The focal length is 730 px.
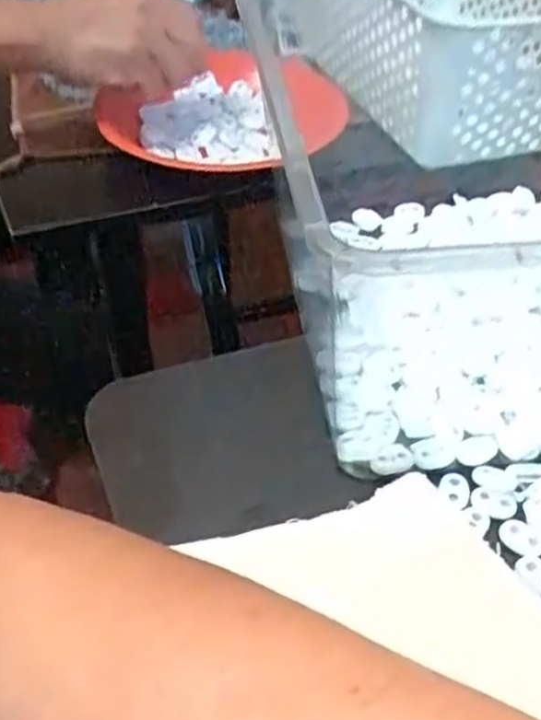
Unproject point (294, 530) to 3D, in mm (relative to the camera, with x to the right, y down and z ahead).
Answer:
(11, 78, 326)

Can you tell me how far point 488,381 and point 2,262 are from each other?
0.568 metres

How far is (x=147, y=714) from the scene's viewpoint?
0.211 metres

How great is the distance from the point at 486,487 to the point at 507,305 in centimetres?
14.5

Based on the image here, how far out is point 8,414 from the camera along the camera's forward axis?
0.911 metres

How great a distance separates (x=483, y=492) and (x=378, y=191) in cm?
32.1

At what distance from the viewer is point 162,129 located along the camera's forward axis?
606 mm

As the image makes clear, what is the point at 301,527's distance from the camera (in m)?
0.327

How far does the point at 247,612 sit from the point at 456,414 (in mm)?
192

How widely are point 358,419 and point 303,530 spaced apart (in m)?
0.078

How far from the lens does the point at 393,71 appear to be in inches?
24.39

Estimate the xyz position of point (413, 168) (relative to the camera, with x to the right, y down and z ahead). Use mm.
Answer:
(116, -152, 610)

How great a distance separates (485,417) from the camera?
38.3 centimetres

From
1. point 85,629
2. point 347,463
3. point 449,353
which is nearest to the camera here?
point 85,629

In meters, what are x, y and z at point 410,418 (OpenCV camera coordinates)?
(0.075, 0.032, 0.385)

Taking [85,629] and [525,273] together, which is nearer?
[85,629]

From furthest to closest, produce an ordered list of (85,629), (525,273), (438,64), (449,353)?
(438,64) → (525,273) → (449,353) → (85,629)

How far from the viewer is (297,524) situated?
0.327 m

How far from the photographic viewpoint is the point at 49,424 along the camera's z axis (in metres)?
0.931

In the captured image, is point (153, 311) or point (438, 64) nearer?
point (438, 64)

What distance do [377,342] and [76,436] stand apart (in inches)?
24.22

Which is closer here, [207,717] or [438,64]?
[207,717]

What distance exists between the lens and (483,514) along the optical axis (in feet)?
1.121
